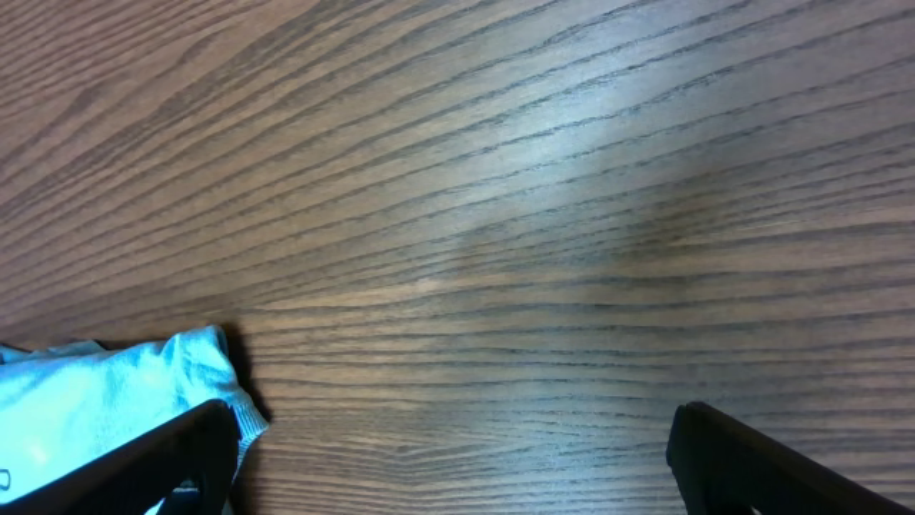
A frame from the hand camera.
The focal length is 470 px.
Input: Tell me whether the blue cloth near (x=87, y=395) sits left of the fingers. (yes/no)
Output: yes
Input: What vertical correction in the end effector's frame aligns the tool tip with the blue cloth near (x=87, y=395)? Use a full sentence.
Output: The gripper's vertical error to the blue cloth near (x=87, y=395), expressed in its own frame, is 7.4 cm down.
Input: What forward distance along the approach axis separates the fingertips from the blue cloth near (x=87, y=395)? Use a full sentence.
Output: Counting only the direction the gripper points, the blue cloth near (x=87, y=395) is ahead of the jaw tips by 9.1 cm.
